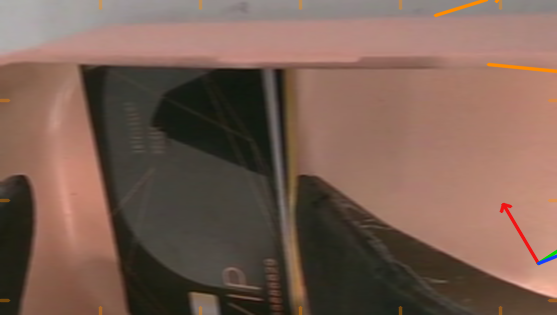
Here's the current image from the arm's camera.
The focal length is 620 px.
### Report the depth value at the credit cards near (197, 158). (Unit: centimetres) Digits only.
16.3

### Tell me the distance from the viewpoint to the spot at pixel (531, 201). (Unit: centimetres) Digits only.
14.7

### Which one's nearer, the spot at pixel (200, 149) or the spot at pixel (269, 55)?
spot at pixel (269, 55)

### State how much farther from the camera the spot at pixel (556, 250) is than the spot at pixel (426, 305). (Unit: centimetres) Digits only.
6.9

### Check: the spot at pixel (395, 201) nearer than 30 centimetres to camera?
Yep.

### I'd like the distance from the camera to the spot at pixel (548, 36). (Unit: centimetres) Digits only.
12.1

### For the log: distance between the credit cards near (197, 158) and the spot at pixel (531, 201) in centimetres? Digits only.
7.7

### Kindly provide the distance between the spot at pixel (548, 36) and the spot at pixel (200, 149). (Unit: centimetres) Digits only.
8.2

